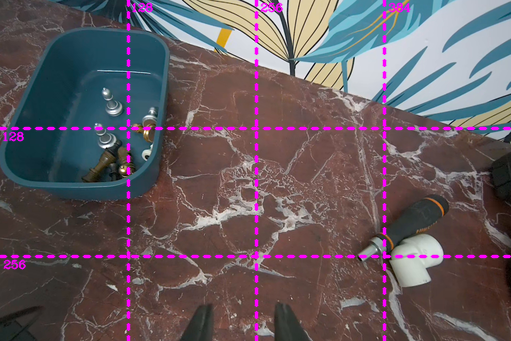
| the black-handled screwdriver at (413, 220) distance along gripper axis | 0.197 m |
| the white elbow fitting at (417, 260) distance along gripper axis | 0.153 m |
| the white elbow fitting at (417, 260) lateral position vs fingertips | 0.214 m to the right |
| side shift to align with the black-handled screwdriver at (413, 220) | 0.230 m to the right |
